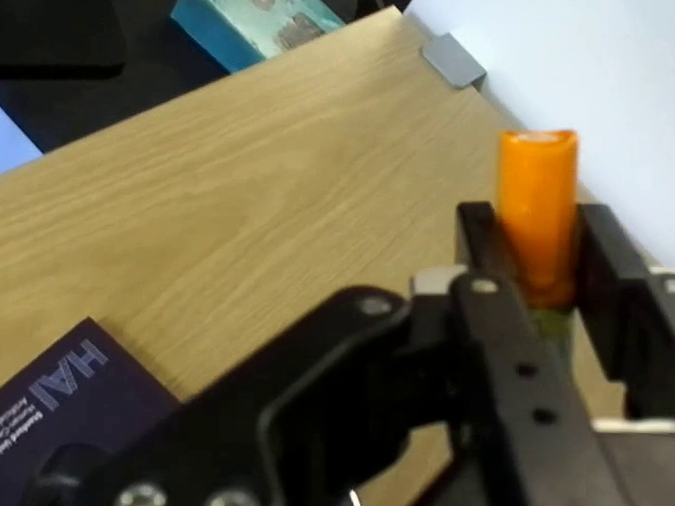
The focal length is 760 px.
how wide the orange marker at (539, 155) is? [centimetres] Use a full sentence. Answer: To fit around the orange marker at (539, 155), the fingers should spread 1.6 cm.
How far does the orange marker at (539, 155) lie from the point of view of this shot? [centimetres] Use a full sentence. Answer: The z-distance from the camera to the orange marker at (539, 155) is 15.7 cm.
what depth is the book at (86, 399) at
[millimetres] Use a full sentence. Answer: Relative to the camera, the book at (86, 399) sits at a depth of 375 mm.
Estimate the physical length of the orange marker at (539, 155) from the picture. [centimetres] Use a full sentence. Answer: In the real world, the longest dimension of the orange marker at (539, 155) is about 3.7 cm.
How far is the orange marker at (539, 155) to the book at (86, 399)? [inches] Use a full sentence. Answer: The distance separating the orange marker at (539, 155) and the book at (86, 399) is roughly 12.1 in.
